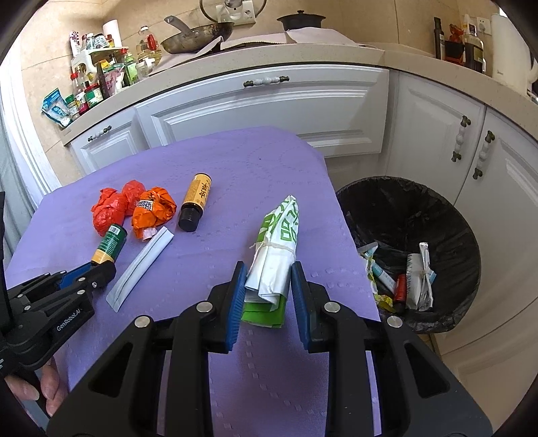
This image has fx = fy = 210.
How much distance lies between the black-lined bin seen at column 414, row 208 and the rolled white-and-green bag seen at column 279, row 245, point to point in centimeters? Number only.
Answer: 33.5
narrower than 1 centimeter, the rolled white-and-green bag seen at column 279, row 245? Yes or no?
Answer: No.
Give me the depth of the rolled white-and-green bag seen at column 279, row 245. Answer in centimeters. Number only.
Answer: 12.4
